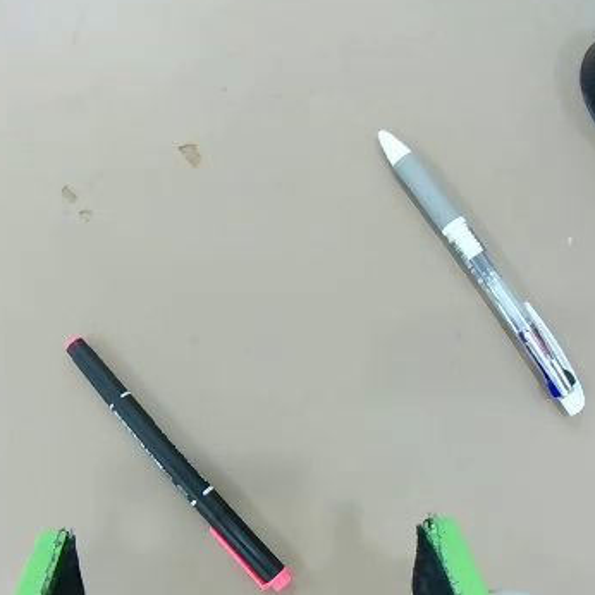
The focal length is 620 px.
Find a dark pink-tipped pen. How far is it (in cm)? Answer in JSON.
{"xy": [167, 460], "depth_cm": 24.2}
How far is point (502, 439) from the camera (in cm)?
23.2
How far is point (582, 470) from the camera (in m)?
0.225
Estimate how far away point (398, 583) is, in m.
0.232
